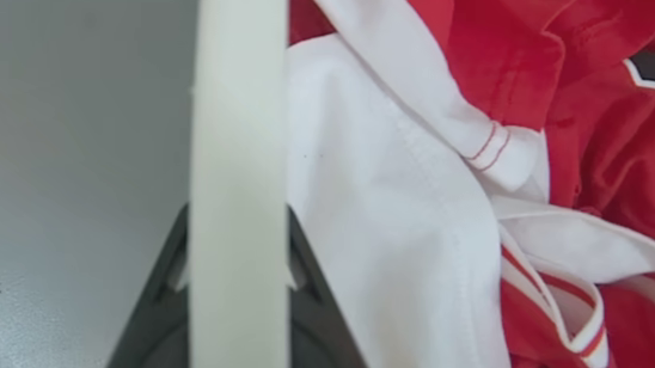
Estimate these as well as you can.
Is the surface at (41, 73) located more distant from the camera compared to the surface at (366, 220)?
yep
Is the distance from the camera to the surface at (117, 171) greater than the distance to the surface at (634, 339)?
yep
Is the surface at (438, 235) nearer to the point the photo was taken from than the surface at (532, 191)?
yep
Estimate how far the surface at (634, 339) lies from the surface at (532, 191) in the physical scene. (Unit: centimetres) Round it. Leave out the unit.
6
In this picture, how far from the camera is the surface at (408, 114)? (Unit: centimetres) Round it. Leave out the unit.
19
